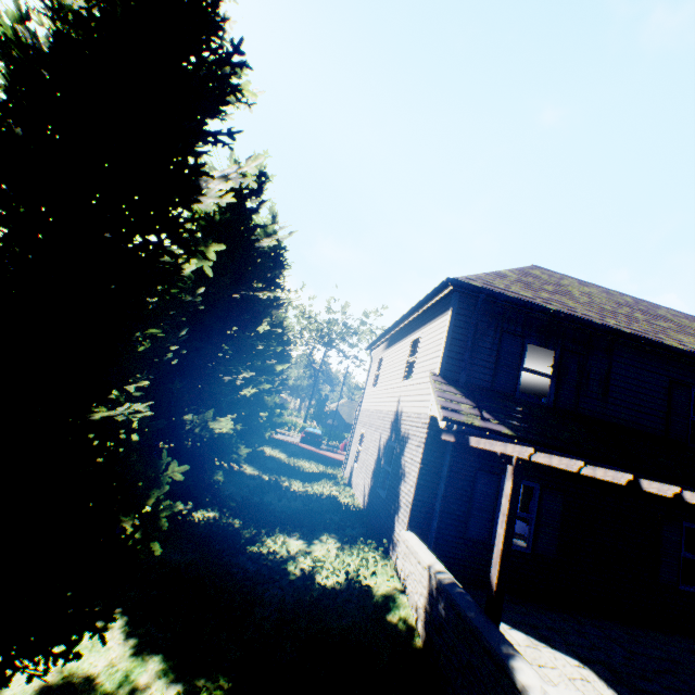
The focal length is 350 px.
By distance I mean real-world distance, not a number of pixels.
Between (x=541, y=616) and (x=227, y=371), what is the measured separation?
29.9 feet

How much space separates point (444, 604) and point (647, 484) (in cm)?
382

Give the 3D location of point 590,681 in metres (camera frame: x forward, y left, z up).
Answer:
(5.39, -3.77, -5.18)

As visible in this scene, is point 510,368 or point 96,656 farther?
point 510,368

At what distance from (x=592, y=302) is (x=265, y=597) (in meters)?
12.6

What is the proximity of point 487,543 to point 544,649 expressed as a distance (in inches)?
87.5

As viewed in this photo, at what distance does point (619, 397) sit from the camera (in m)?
9.21

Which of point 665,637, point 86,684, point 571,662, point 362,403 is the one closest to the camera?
point 86,684

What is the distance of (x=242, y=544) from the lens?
8703 mm

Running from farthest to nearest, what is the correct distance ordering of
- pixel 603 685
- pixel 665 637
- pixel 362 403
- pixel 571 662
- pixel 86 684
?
pixel 362 403
pixel 665 637
pixel 571 662
pixel 603 685
pixel 86 684

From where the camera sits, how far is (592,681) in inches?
213

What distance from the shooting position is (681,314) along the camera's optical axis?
51.1 ft

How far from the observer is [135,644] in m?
5.28

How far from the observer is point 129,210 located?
4422 millimetres

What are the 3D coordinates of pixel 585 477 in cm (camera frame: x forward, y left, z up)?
(539, -370, -201)

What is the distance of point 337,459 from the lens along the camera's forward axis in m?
21.9

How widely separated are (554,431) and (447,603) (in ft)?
14.8

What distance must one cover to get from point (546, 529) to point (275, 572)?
6.43 m

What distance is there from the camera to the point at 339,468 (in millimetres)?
19125

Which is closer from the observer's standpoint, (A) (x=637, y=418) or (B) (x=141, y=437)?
(B) (x=141, y=437)

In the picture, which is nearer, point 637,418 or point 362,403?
point 637,418

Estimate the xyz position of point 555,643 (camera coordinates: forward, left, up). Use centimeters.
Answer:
(630, -377, -537)

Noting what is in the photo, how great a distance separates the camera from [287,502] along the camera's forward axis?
12305 millimetres
